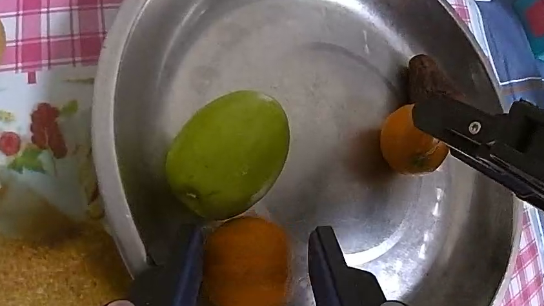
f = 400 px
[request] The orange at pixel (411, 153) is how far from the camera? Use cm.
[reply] Approx. 18 centimeters.
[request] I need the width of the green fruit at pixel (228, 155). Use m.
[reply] Approx. 0.05 meters.
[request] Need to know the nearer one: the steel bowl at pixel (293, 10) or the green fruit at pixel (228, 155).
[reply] The green fruit.
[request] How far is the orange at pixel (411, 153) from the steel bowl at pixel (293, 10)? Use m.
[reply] Approx. 0.10 meters.
